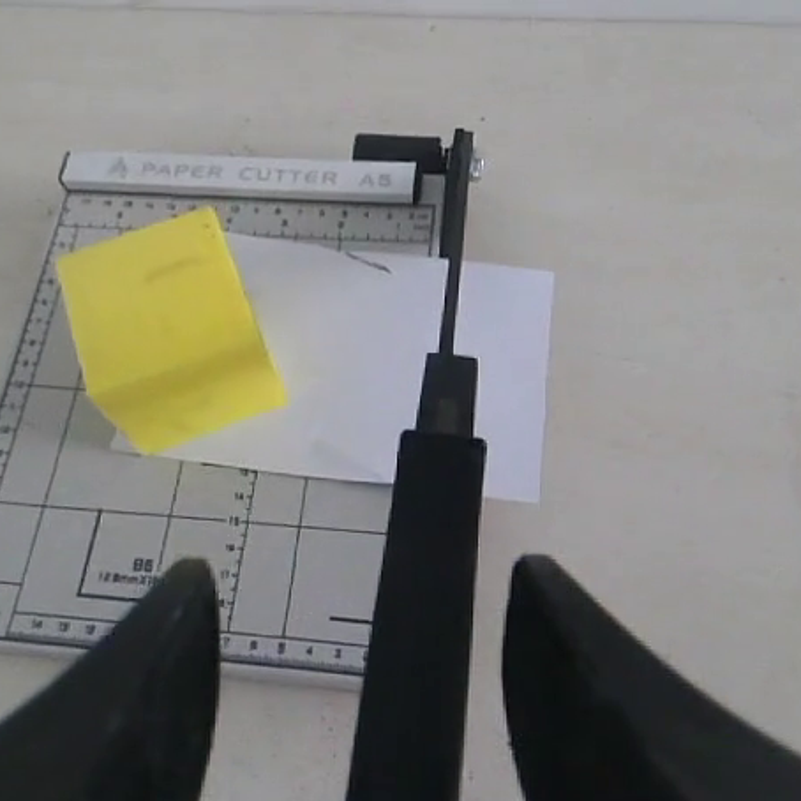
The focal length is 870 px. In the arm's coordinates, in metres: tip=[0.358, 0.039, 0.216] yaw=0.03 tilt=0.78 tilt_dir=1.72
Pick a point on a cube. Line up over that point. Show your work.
Cube: at (172, 330)
Spot straight below the gripper: (424, 717)
Offset right in the picture ~ -0.081 m
Offset up in the picture ~ 0.119 m
Picture right, in the arm's axes = (cos(yaw), sin(yaw)) = (cos(0.03), sin(0.03)) = (1.000, 0.030)
Picture up, in the arm's axes = (-sin(yaw), cos(yaw)) = (-0.030, 1.000)
Move = offset right * picture right + offset up * picture up = -0.081 * (1.000, 0.030) + 0.119 * (-0.030, 1.000) = (-0.085, 0.117) m
Target = tip + move = (0.358, 0.039) + (-0.085, 0.117) = (0.273, 0.156) m
Length of the move = sqrt((-0.085)**2 + 0.117**2) = 0.145 m
Lined up before moving (within 0.02 m)? 0.145 >= 0.02, so no
